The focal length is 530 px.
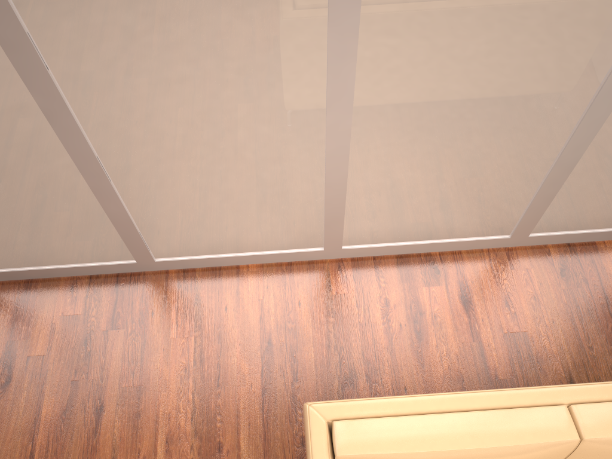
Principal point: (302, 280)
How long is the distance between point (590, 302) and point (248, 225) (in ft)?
6.11

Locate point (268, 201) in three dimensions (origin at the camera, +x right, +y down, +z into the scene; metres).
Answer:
(-0.16, -0.37, 2.45)

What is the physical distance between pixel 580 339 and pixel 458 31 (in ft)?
5.83

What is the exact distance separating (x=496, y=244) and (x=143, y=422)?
82.4 inches

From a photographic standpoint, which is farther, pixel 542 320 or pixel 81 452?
pixel 542 320

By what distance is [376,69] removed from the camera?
5.96ft

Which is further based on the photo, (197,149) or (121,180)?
(121,180)

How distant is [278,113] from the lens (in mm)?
1969

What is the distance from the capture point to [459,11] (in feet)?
5.37

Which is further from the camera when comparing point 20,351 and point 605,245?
point 605,245

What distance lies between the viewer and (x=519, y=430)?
1721mm

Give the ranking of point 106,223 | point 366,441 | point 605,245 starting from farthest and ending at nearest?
1. point 605,245
2. point 106,223
3. point 366,441

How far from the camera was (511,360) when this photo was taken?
8.82 feet

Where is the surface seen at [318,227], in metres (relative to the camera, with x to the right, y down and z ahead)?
(0.08, -0.27, 2.68)

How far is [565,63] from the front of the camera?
6.05ft

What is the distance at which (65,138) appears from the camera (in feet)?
6.59

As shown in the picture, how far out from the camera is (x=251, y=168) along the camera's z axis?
224 cm

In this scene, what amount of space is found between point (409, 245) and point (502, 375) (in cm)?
82

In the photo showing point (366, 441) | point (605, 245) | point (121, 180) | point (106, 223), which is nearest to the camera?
point (366, 441)

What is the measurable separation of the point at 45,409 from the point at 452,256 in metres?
2.29

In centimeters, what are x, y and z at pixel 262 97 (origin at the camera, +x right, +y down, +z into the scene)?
(-14, -66, 190)

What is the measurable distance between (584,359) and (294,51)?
2087mm

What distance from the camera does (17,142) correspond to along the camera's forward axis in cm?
202
